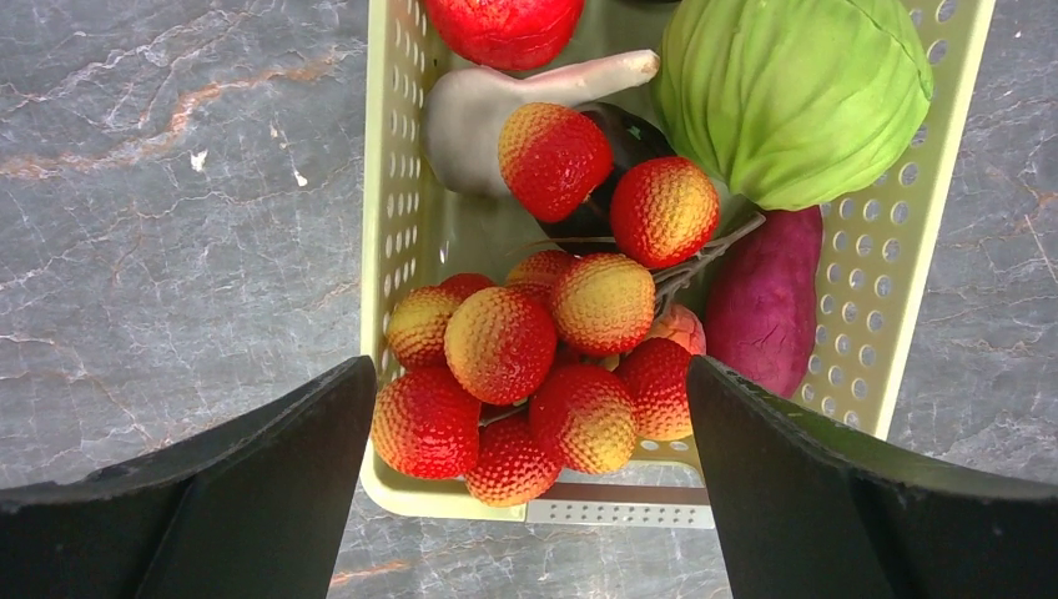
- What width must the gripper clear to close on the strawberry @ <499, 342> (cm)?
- 3.6 centimeters
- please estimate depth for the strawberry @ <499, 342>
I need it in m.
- 0.167 meters
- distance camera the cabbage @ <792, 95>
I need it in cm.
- 17.1 centimeters
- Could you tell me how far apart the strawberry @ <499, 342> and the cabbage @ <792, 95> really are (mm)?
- 122 millimeters
